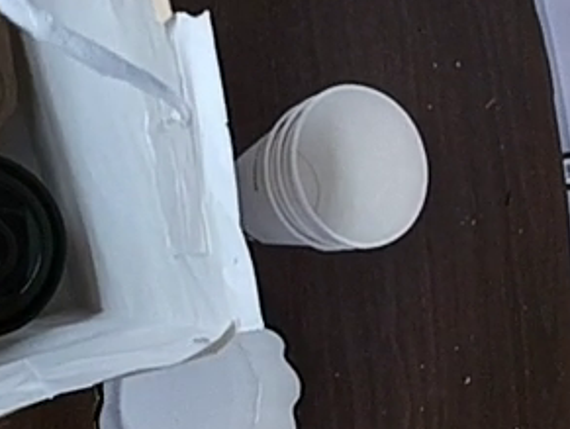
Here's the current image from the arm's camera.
> What is the distance between the camera and pixel x=551, y=234 (cm)?
62.6 centimetres
> As seen in the photo, which lies farther from the camera: pixel x=502, y=106 or pixel x=377, y=294?
Pixel x=502, y=106
> Measure the straight-line distance from pixel x=482, y=384 to pixel x=377, y=294. [cm]
14.4 centimetres
> Quick one: depth of pixel x=482, y=384 (cm)?
56.5 centimetres
> Give an estimate of the distance between pixel x=559, y=120 and pixel x=469, y=335. [cm]
26.0 centimetres
> Pixel x=559, y=120 or pixel x=414, y=194: which one is nearer the camera?
Pixel x=414, y=194
> Please report the distance between the lens and pixel x=469, y=335. [cm]
56.2 centimetres
